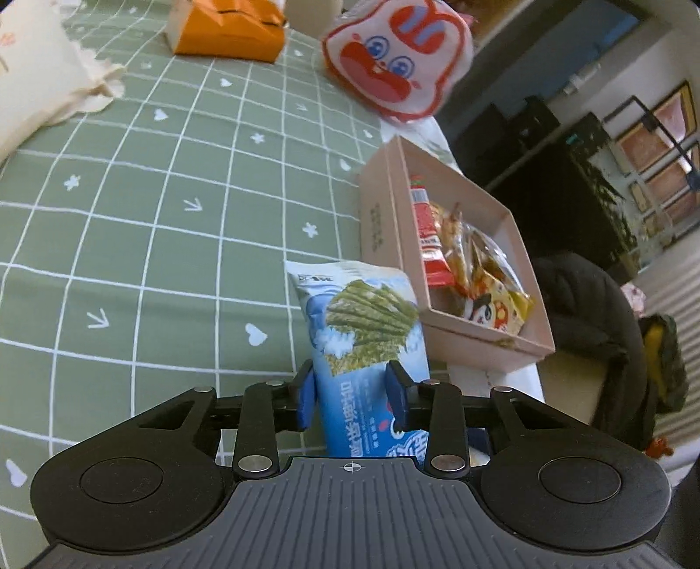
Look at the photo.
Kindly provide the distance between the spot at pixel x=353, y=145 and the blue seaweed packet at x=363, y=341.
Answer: approximately 29.9 cm
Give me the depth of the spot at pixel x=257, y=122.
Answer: approximately 29.6 cm
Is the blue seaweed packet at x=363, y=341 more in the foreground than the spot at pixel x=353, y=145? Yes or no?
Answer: yes
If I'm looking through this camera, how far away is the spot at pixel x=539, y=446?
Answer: approximately 6.1 cm
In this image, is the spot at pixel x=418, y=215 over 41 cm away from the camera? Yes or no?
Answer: no
